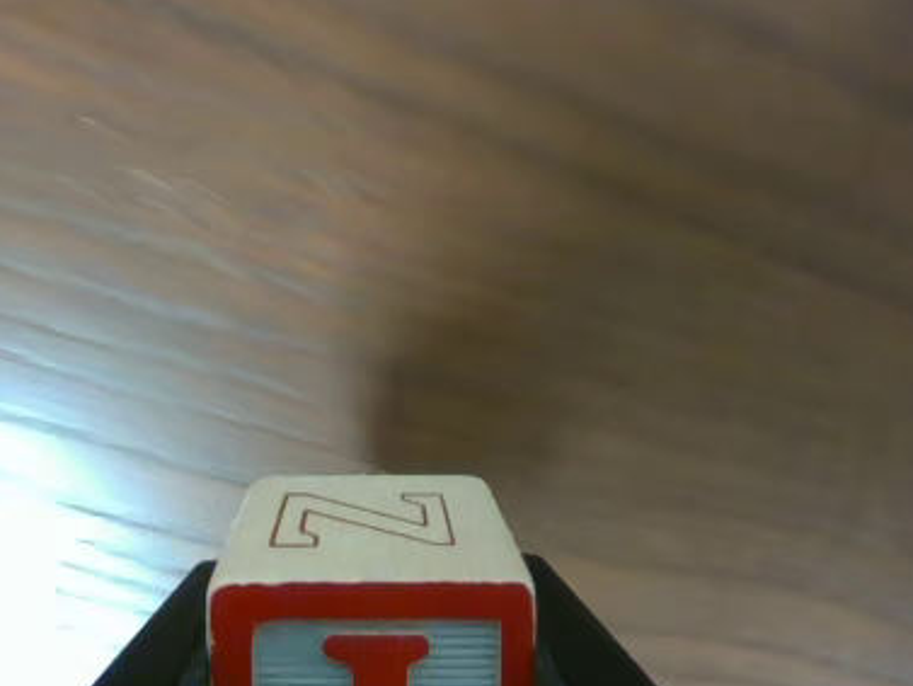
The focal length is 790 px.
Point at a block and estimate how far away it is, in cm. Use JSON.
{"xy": [374, 612], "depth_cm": 7.0}
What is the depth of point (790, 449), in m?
0.124
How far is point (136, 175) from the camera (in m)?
0.119
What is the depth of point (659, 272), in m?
0.121
